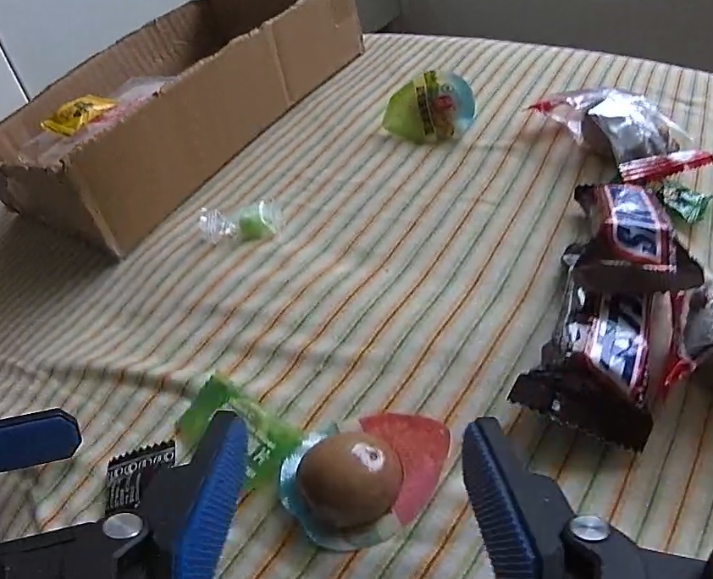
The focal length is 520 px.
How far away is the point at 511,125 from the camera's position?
25.9 centimetres

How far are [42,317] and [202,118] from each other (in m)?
0.132

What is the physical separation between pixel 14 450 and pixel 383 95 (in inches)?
10.78

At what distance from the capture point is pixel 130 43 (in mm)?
371

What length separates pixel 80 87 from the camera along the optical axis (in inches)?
13.50

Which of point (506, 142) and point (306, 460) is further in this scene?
point (506, 142)

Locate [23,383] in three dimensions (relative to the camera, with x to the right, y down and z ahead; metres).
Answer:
(-0.148, 0.041, 0.196)

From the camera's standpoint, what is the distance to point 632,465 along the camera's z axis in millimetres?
126

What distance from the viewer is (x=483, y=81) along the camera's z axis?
0.298 metres

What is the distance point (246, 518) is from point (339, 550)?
0.030 m

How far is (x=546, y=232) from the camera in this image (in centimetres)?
20.1

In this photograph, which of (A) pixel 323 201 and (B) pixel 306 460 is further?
(A) pixel 323 201

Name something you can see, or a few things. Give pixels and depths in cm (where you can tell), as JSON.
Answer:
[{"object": "small green candy", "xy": [254, 223], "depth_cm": 23.1}, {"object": "green jelly cup", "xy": [426, 108], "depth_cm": 25.9}, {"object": "clear cup", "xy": [353, 479]}]

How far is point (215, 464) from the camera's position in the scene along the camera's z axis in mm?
96

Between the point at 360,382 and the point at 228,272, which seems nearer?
the point at 360,382

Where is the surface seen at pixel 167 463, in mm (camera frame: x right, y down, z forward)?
(-62, 57, 156)

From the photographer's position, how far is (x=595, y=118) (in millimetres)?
204
